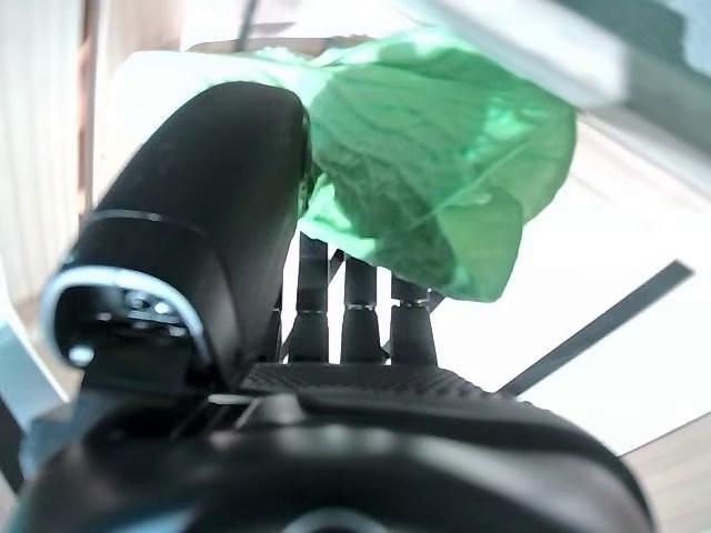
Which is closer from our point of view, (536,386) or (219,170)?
(219,170)

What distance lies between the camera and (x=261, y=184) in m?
0.068

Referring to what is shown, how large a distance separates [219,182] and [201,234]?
0.040ft

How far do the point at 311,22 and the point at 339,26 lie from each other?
2.1 cm

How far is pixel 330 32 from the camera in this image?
0.695 feet

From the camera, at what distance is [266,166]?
7.0 centimetres

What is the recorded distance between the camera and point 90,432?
0.050m

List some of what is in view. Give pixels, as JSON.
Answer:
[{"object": "green leaves", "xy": [446, 188]}]

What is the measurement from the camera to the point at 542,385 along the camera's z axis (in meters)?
0.222

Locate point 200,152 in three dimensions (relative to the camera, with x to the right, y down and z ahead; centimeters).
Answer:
(-2.4, -2.3, 6.5)

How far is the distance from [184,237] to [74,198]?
31.7 centimetres

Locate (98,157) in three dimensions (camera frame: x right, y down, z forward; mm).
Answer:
(-192, -96, 289)

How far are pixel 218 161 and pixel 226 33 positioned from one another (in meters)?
0.254

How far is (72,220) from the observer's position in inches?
12.14

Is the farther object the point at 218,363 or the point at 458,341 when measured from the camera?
the point at 458,341

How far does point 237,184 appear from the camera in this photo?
64 millimetres

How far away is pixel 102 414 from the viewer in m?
0.051
